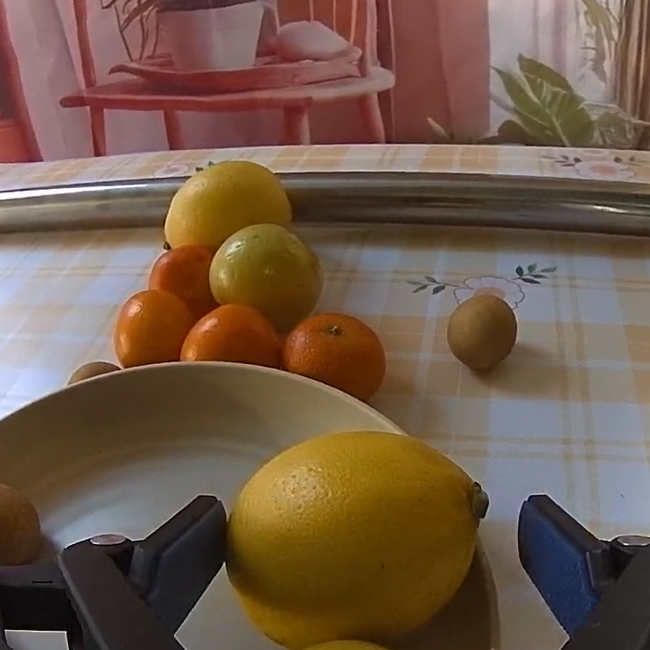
Prompt: If the robot picked up the large lemon @ (349, 539), which way would it have to carry it in the image to reach the small brown fruit @ (485, 322), down or up?
Response: Up

Prompt: Does the width of the small brown fruit @ (485, 322) exceed 5 cm?
Response: No

Prompt: Locate the large lemon @ (349, 539) first; is the small brown fruit @ (485, 322) on its left or right side in the image?
Response: Right

